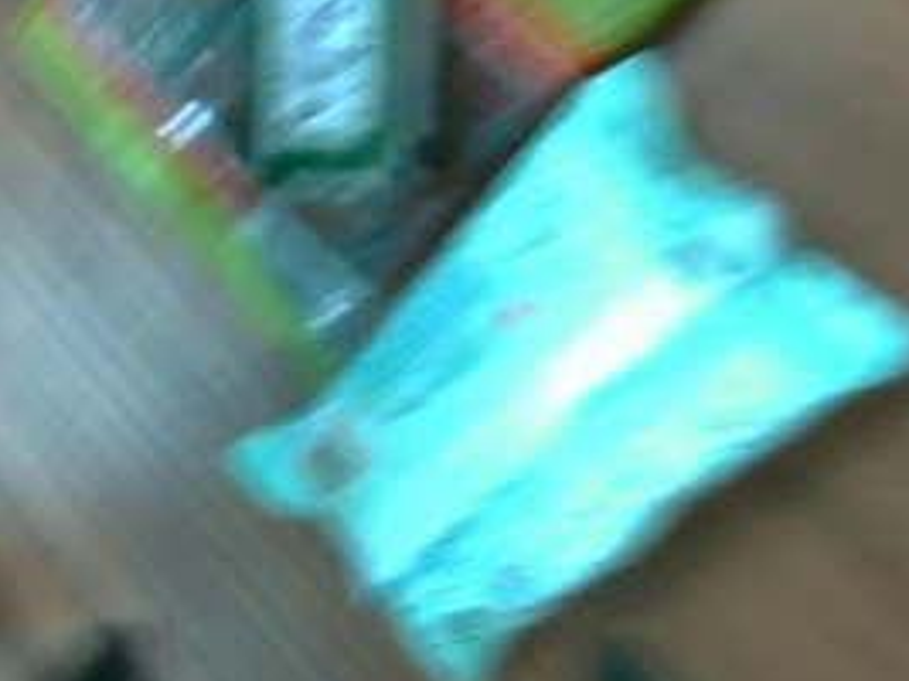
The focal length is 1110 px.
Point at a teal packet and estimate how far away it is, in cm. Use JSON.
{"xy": [617, 342], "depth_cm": 21.8}
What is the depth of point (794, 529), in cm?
22.9
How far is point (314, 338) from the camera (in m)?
0.266
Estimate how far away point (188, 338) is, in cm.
30.2
